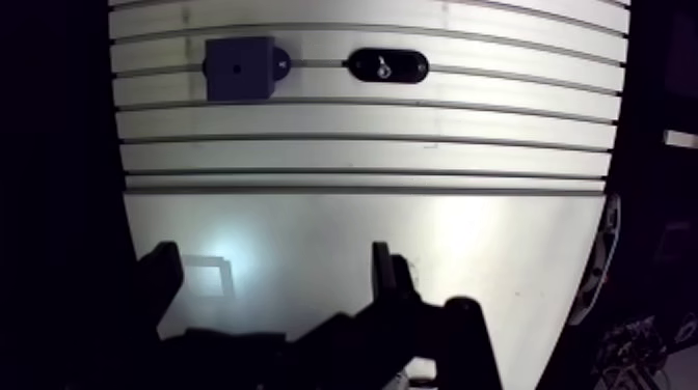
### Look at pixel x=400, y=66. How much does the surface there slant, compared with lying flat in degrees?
9°.

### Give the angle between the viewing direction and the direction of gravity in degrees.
20°.

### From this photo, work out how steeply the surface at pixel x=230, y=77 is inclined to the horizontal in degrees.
2°.

